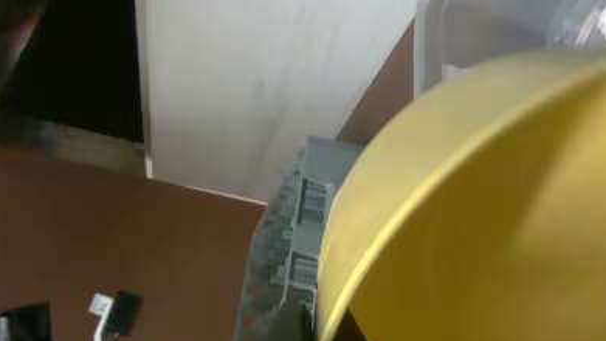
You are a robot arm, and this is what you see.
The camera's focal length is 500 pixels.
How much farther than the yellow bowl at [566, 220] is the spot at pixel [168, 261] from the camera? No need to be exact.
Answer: approx. 109 cm
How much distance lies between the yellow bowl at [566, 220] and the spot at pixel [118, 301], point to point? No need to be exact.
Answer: approx. 52 cm
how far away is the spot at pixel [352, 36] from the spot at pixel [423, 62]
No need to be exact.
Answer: approx. 44 cm
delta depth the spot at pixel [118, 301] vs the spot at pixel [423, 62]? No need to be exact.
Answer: approx. 26 cm
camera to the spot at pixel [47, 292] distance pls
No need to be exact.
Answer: approx. 114 cm
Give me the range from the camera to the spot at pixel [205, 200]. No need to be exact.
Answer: approx. 131 cm
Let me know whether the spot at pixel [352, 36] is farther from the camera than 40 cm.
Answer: yes
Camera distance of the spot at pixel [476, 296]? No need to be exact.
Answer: approx. 14 cm
